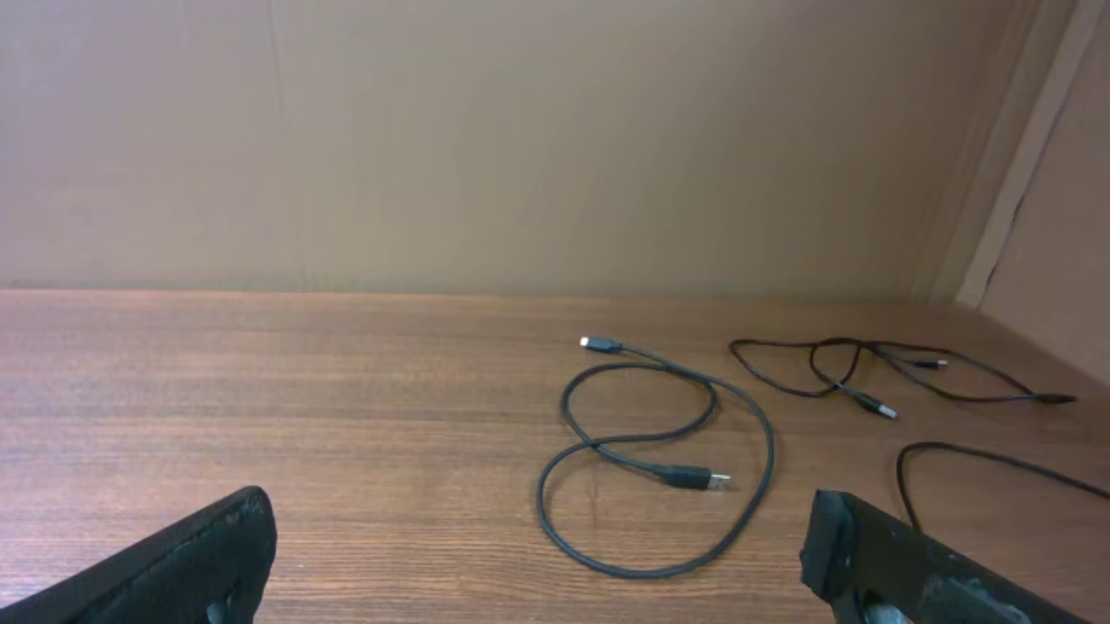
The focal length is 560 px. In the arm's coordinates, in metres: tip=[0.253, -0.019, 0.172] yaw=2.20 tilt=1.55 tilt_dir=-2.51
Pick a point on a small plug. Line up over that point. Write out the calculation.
Small plug: pixel (602, 345)
Spot straight below the gripper: below the picture
Offset right in the picture ≈ 0.052 m
Offset up in the picture ≈ 0.391 m
Picture right, in the arm's axes = (cos(yaw), sin(yaw)) = (cos(2.20), sin(2.20)) = (-0.589, 0.808)
Picture up, in the arm's axes = (-sin(yaw), cos(yaw)) = (-0.808, -0.589)
Move = offset right × picture right + offset up × picture up = 0.052 × (-0.589, 0.808) + 0.391 × (-0.808, -0.589) = (-0.347, -0.188) m
New position = tip + move = (0.253, -0.019) + (-0.347, -0.188) = (-0.094, -0.207) m
Distance to move = √((-0.347)² + (-0.188)²) = 0.395 m
Already lined up (within 0.02 m)? 0.395 ≥ 0.02, so no
